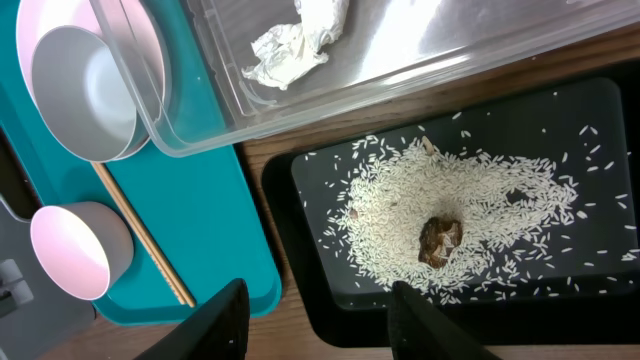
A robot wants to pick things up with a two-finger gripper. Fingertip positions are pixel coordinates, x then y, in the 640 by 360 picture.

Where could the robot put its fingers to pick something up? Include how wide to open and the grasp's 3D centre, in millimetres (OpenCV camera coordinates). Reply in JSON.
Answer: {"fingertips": [[408, 254], [467, 207]], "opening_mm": 66, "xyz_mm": [99, 45, 270]}

